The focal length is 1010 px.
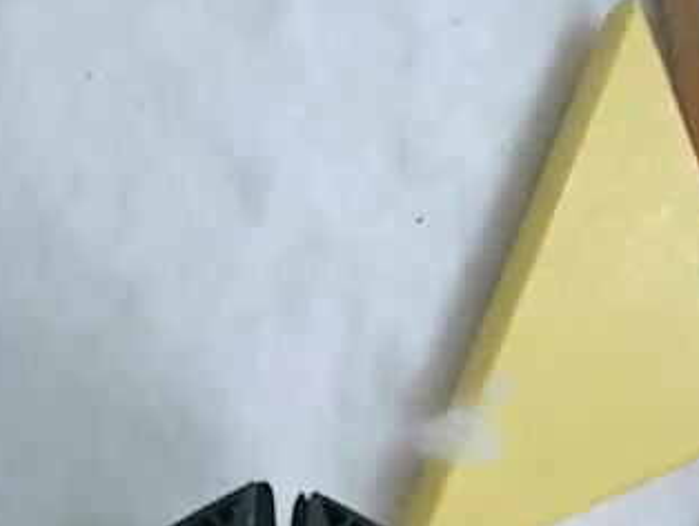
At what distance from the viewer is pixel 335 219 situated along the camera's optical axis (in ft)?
0.508

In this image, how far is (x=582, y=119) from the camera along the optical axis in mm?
166

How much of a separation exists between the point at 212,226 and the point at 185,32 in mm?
29

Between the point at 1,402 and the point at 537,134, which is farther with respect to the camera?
the point at 537,134

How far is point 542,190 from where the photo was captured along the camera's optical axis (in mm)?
167

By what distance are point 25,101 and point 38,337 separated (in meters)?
0.033

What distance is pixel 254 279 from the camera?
14.9 cm

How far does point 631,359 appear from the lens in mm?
165

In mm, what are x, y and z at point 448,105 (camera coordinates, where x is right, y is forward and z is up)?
(15, 163, 25)

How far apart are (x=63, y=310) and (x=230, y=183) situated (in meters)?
0.031

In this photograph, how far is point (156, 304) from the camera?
0.472 ft

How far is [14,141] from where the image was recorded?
14.1 centimetres

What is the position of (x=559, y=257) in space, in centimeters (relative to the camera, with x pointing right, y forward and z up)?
(3.3, 16.0, 0.1)

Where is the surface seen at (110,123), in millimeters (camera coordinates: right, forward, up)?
(-34, 146, 20)

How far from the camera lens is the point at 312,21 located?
6.21 inches

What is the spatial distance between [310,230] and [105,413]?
41 mm

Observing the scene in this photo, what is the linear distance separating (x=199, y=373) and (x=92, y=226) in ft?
0.085

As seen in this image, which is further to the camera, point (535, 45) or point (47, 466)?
point (535, 45)

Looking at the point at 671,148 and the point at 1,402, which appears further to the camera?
the point at 671,148

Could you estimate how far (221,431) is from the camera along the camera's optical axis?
0.145 meters

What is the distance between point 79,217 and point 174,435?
34 millimetres
